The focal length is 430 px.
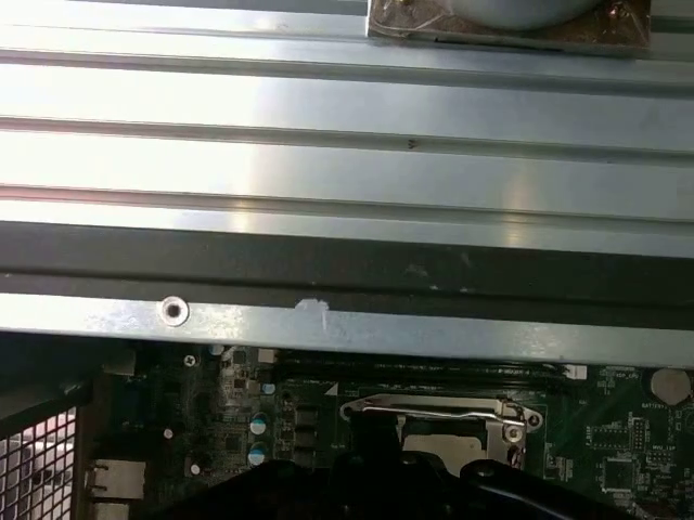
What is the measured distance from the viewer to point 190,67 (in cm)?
25.3

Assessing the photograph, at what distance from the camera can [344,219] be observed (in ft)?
0.791

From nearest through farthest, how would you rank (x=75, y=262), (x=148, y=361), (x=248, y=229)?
(x=75, y=262) → (x=148, y=361) → (x=248, y=229)

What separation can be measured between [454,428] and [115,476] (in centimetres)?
15.8

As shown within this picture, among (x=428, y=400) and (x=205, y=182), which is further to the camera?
(x=205, y=182)

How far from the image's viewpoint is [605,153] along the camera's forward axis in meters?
0.247

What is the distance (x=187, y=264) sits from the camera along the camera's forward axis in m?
0.072

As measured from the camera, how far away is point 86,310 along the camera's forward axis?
0.072 m

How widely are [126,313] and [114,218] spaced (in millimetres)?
193

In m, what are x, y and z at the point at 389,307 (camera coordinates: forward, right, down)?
(0.072, 0.008, 0.007)

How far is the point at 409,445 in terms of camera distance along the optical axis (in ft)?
0.689

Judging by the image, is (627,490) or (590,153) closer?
(627,490)

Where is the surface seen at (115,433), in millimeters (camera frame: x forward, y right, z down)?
(207, -111, 82)

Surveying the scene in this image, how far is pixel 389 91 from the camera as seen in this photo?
247 mm

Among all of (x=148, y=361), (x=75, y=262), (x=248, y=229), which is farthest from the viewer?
(x=248, y=229)

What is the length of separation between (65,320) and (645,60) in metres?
0.313

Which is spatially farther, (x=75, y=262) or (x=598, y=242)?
(x=598, y=242)

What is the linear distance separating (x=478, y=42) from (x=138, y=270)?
24.4 centimetres

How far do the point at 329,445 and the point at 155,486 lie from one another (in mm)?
85

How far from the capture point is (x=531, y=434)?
218mm

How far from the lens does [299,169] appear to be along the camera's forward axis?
243 mm

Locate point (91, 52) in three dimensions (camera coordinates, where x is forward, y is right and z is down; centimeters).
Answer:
(24.6, -14.6, -12.3)

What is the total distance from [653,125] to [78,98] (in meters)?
0.332
